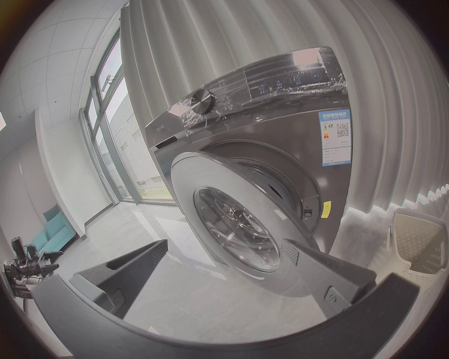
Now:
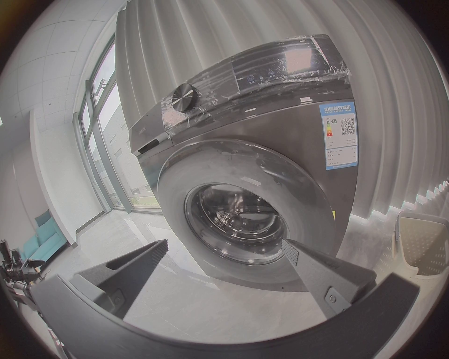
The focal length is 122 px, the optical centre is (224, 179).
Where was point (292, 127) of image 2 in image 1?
[294, 131]
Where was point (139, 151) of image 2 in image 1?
[157, 146]
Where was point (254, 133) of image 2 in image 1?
[262, 135]
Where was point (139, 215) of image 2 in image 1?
[148, 206]
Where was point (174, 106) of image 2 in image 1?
[193, 108]
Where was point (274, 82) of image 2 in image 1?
[281, 93]
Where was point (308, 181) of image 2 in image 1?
[307, 176]
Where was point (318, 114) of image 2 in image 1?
[317, 120]
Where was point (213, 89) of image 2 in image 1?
[228, 96]
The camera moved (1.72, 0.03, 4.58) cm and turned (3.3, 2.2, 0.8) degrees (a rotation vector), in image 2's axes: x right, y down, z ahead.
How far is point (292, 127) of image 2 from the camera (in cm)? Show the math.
Match in image 1: (294, 131)
Lens distortion: too large to triangulate
Estimated depth: about 17.0 cm
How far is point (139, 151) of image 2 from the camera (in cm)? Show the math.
Match in image 1: (157, 146)
Lens distortion: too large to triangulate
Estimated depth: about 33.7 cm
